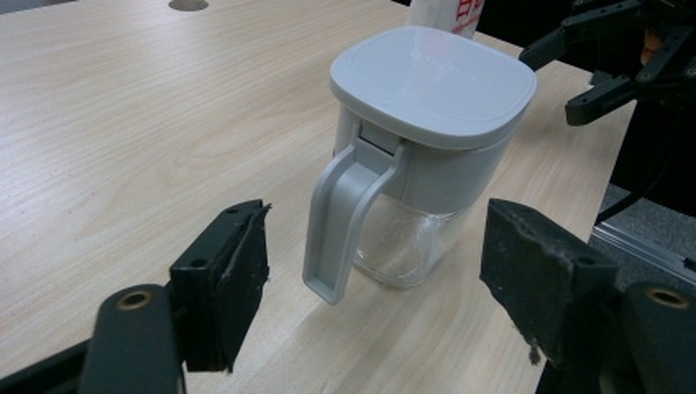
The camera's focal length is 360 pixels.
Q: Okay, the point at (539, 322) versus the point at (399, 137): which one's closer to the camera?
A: the point at (539, 322)
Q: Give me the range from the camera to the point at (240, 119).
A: roughly 30.4 cm
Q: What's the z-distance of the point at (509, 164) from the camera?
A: roughly 30.2 cm
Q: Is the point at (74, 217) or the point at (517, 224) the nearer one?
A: the point at (517, 224)
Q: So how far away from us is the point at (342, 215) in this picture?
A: roughly 14.2 cm
